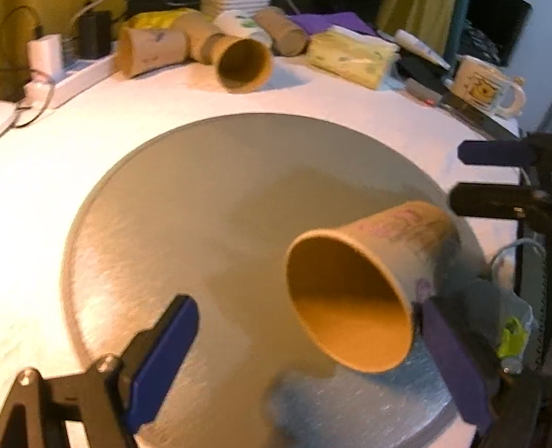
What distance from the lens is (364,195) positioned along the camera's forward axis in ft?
0.829

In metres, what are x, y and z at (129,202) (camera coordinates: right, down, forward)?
(-0.108, -0.015, 0.212)

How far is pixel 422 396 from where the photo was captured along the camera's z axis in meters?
0.142

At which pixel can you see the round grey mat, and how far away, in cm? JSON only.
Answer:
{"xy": [206, 204], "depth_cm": 22.2}

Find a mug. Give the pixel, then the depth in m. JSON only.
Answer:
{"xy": [488, 86], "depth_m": 0.400}

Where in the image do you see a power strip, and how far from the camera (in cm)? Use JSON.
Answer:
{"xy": [52, 81], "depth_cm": 28.2}

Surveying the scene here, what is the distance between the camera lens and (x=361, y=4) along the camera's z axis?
35.78 inches

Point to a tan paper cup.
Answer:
(360,291)

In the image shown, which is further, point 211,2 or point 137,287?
point 211,2

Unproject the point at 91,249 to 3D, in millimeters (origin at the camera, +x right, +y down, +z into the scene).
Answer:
(-121, 17, 179)

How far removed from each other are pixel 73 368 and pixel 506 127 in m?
0.646

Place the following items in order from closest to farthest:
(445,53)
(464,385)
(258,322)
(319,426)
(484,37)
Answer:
1. (464,385)
2. (319,426)
3. (258,322)
4. (445,53)
5. (484,37)

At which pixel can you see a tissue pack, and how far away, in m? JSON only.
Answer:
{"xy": [352, 55], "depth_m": 0.397}

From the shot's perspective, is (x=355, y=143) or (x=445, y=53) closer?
(x=355, y=143)

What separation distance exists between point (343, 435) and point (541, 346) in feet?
2.501

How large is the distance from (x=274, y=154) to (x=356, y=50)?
0.250 meters

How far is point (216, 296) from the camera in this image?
174mm

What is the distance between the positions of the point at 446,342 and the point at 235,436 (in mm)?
103

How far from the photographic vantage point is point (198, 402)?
131 millimetres

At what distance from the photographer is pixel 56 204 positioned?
7.99 inches

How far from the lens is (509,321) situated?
0.571 ft

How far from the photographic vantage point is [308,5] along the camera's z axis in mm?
941
